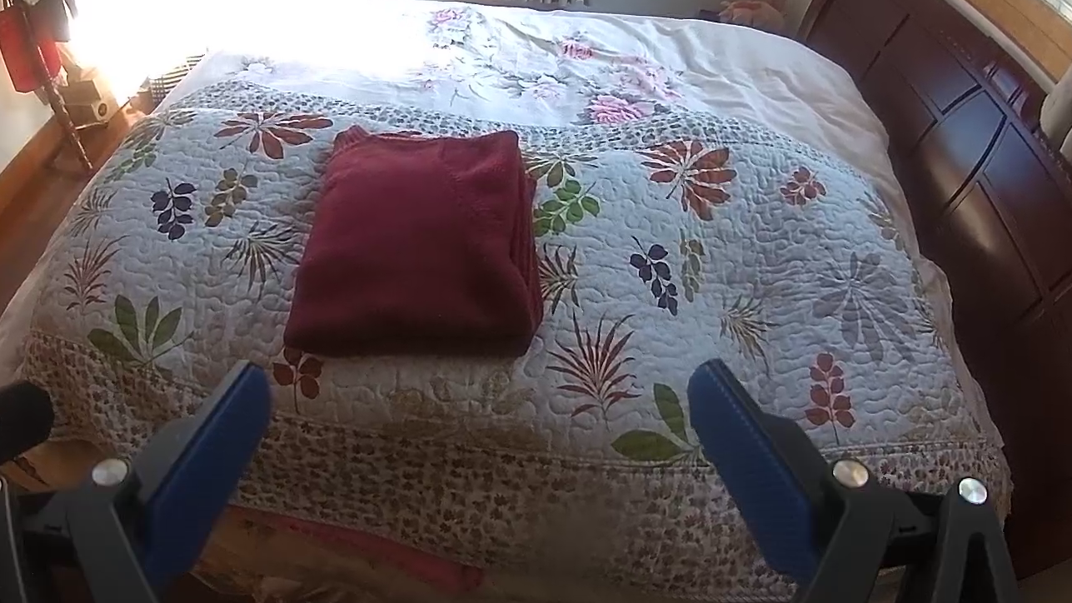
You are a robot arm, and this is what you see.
The true width of the dark red knit garment @ (x=420, y=260) is 0.229 metres.
Of the two, the dark red knit garment @ (x=420, y=260) and the quilted bedspread @ (x=693, y=237), the farther is the quilted bedspread.
